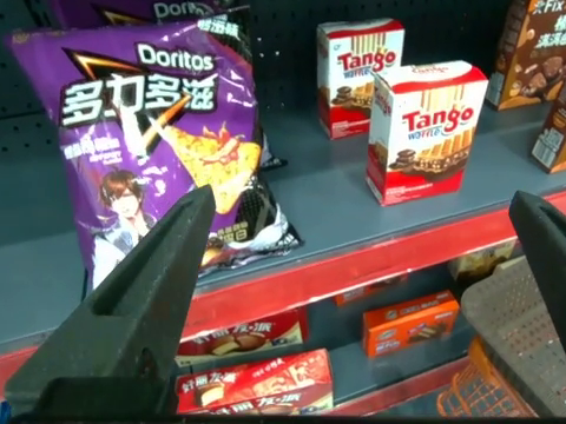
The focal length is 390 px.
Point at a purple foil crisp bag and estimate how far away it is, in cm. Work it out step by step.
Location: (144, 87)
Opposite edges: (66, 167), (256, 114)
Apparent span = √((256 − 66)² + (167 − 114)²) = 197 px
Physical span ≈ 15.9 cm
Distance from the camera = focal length × physical span / apparent span = 390 × 15.9 / 197 = 31.5 cm
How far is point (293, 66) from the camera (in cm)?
54.9
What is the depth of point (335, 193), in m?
0.452
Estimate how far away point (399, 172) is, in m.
0.404
